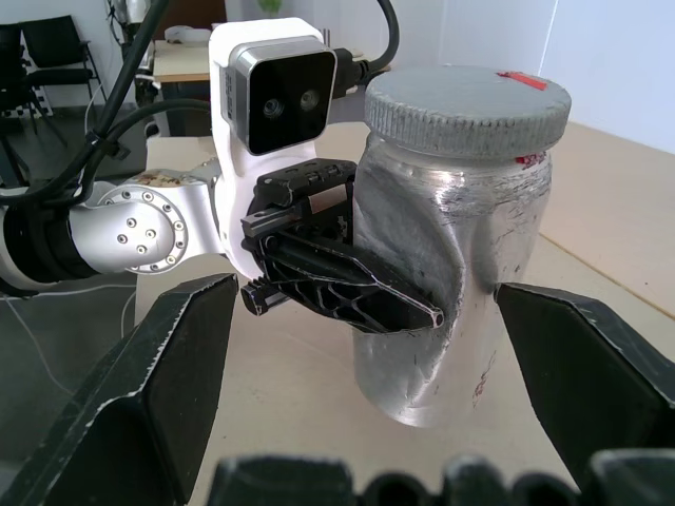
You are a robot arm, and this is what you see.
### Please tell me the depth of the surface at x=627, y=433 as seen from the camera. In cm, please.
About 6.2 centimeters

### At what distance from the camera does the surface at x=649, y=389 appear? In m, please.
About 0.059 meters

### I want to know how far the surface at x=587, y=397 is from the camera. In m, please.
About 0.070 meters

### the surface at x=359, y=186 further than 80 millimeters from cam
Yes

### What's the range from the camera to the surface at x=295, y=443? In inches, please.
About 8.7 inches

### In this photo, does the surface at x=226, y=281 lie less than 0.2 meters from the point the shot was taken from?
Yes

